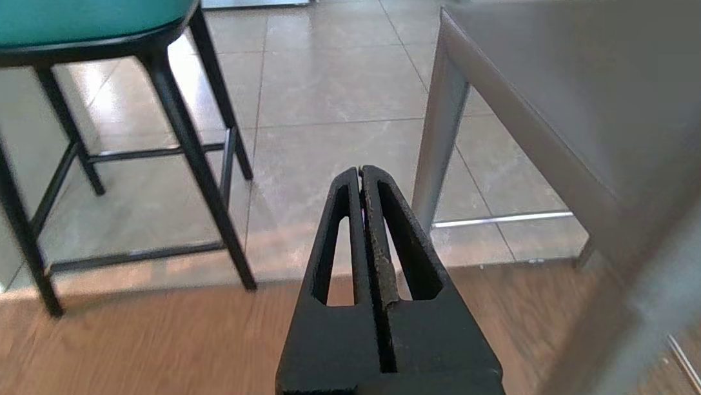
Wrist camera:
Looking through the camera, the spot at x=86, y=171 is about 101.4cm away.
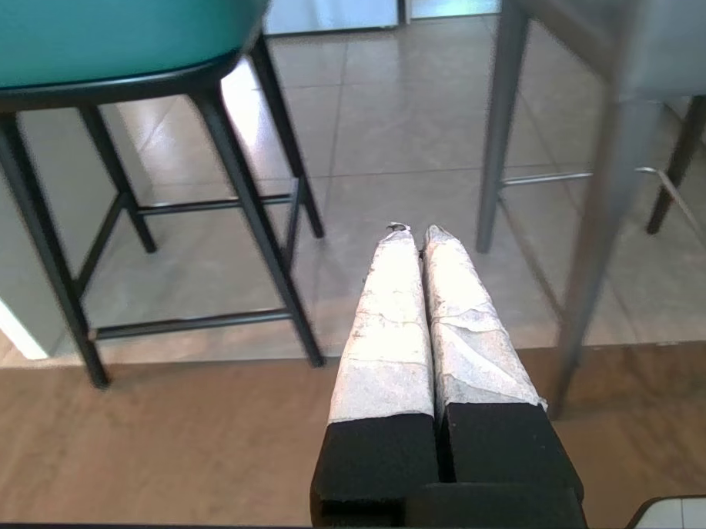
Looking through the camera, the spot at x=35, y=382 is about 95.1cm away.
